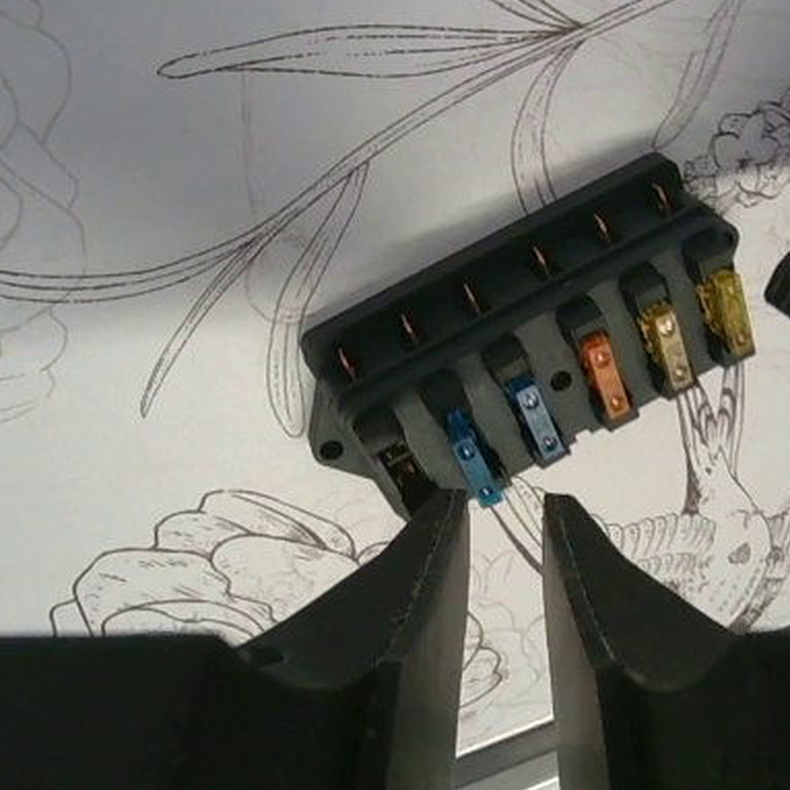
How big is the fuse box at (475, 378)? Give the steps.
Physical size ≈ 10.3 cm
Endpoints: (320, 458), (737, 243)
Apparent size = √((737 − 320)² + (458 − 243)²) = 469 px
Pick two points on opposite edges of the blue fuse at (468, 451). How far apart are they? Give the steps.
Physical size ≈ 2.2 cm
Endpoints: (450, 411), (492, 503)
Apparent size = √((492 − 450)² + (503 − 411)²) = 101 px
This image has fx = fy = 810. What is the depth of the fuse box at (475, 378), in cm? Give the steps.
Distance = focal length × physical size / apparent size = 810 × 10.3 / 469 = 17.8 cm
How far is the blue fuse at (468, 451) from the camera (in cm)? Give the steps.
Distance = focal length × physical size / apparent size = 810 × 2.2 / 101 = 17.6 cm
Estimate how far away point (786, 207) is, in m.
0.206
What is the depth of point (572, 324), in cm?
16.8
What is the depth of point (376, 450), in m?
0.168
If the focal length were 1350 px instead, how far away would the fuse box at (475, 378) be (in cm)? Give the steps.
Distance = focal length × physical size / apparent size = 1350 × 10.3 / 469 = 29.6 cm
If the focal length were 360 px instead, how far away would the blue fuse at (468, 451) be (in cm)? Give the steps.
Distance = focal length × physical size / apparent size = 360 × 2.2 / 101 = 7.8 cm
